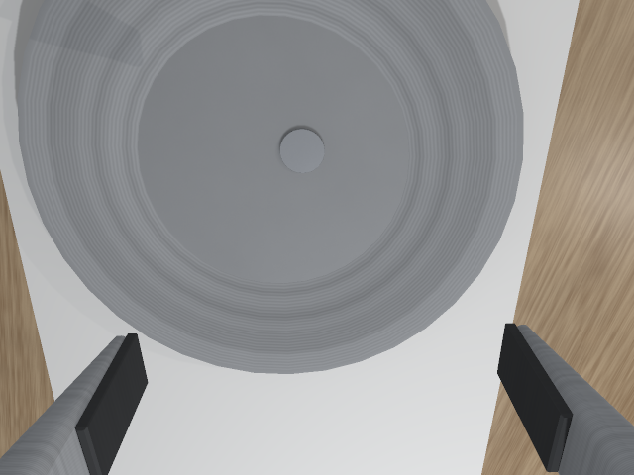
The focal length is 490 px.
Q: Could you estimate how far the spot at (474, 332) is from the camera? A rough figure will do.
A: Approx. 12 inches
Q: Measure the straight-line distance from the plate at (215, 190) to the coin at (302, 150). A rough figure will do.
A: Approx. 2 inches
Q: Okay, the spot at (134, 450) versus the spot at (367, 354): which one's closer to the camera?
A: The spot at (367, 354)
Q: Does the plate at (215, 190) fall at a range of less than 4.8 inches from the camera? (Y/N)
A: N
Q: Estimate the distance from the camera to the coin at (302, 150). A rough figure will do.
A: Approx. 10 inches
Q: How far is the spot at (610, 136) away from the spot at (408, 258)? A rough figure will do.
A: Approx. 5 inches
